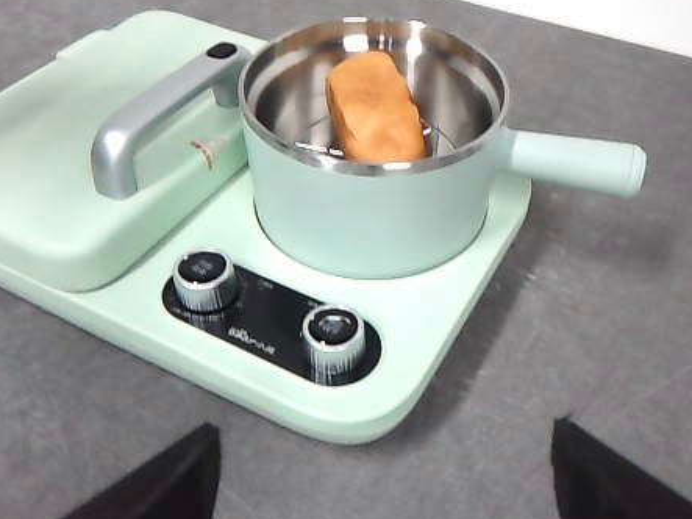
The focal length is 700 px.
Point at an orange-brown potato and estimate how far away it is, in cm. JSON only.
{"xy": [374, 105], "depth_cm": 40.3}
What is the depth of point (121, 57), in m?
0.525
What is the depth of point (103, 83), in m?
0.500
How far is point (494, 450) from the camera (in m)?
0.406
